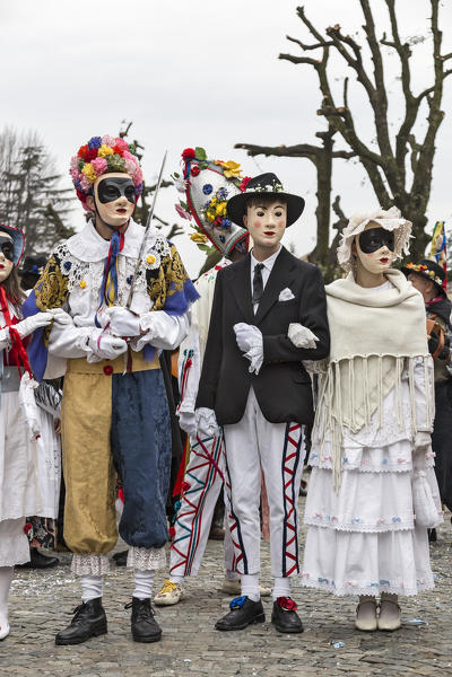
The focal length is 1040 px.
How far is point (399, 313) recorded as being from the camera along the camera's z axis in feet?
16.5

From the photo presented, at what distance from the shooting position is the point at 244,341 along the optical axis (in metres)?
5.03

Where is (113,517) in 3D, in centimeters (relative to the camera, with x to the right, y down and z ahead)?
(-53, 84, 489)

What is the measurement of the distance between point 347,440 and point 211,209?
189 cm

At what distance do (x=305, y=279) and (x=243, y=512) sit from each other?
120 cm

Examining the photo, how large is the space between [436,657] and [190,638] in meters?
1.16

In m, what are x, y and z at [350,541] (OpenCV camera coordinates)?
(0.58, 0.95, 4.87)

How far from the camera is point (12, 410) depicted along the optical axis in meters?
5.06

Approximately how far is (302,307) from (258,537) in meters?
1.17

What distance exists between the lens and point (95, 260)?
497 centimetres

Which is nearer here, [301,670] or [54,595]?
[301,670]

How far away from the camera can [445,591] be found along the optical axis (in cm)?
600

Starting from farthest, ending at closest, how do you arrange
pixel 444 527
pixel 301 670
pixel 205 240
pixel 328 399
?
pixel 444 527 → pixel 205 240 → pixel 328 399 → pixel 301 670

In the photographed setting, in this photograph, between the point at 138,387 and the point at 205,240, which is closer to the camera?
the point at 138,387

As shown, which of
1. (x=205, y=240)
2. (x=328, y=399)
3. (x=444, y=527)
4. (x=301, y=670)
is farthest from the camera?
(x=444, y=527)

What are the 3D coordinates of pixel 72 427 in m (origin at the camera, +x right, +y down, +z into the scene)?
(-0.72, 0.41, 4.86)

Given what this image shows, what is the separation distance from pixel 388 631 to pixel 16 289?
8.23 feet

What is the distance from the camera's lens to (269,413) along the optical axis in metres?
4.99

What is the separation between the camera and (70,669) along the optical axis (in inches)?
170

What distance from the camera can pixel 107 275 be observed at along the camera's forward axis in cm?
495

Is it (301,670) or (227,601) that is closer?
(301,670)

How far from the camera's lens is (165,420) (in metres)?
5.00

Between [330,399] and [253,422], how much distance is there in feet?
1.29
